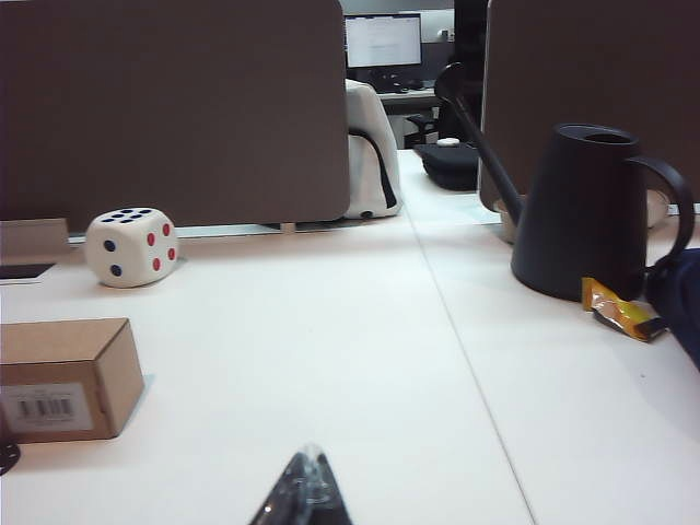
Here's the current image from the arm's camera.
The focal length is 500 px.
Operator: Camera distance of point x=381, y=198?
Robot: approx. 0.822 m
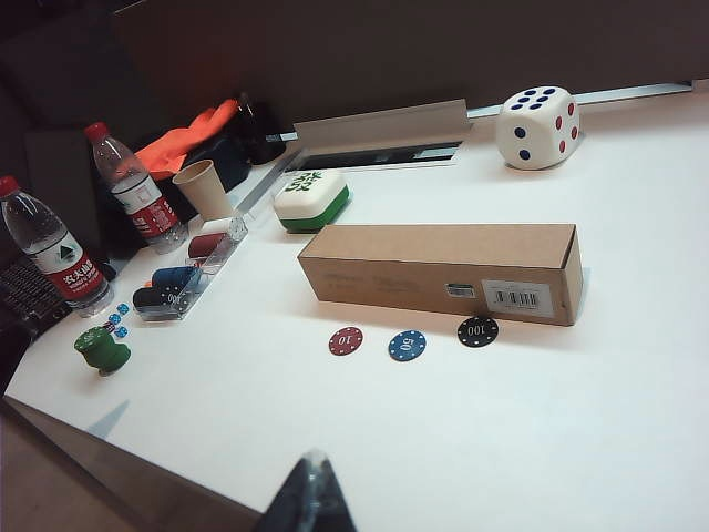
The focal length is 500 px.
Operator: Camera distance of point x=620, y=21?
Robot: approx. 0.665 m
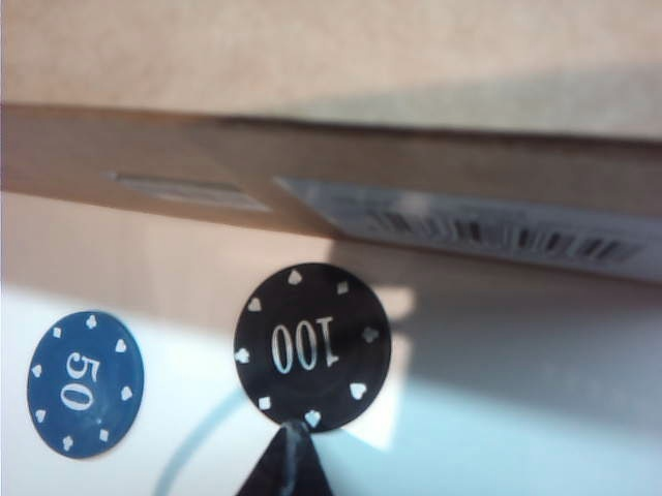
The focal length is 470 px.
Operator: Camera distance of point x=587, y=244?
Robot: approx. 0.068 m
